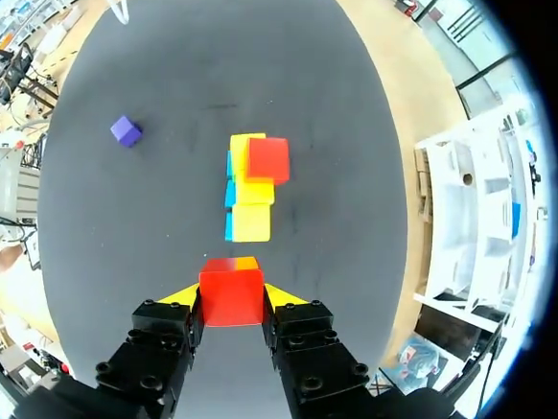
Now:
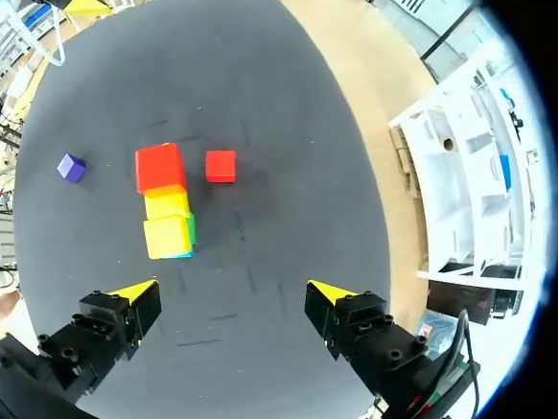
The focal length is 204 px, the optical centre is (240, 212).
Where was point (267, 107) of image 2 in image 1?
[332, 117]
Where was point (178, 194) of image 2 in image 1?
[271, 184]
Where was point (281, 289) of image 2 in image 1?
[317, 283]
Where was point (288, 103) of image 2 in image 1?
[349, 116]
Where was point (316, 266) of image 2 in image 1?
[349, 267]
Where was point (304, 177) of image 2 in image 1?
[353, 188]
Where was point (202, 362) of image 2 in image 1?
[230, 344]
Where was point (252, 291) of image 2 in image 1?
[293, 282]
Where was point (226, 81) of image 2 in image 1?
[297, 81]
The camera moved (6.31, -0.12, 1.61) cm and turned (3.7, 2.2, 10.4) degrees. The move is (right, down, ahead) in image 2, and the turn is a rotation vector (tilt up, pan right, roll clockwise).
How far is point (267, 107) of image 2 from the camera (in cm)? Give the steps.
Match in image 1: (332, 117)
Lens distortion: too large to triangulate
Estimated depth ≈ 25.8 cm
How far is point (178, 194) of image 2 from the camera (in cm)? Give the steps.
Match in image 1: (271, 184)
Lens distortion: small
Without the rotation = (271, 184) rotated by (-3.7, -2.2, -10.4) degrees = (259, 193)
Shift in x = 259 − 178 = 81 px
Pixels from centre = 259 − 240 = 19 px
Depth = (focal length × move right − pixels from centre × move ahead) / shift = (204 × 6.31 − 19 × 1.61) / 81 = (1287.24 − 30.59) / 81 = 1256.65 / 81 = 15.5 cm
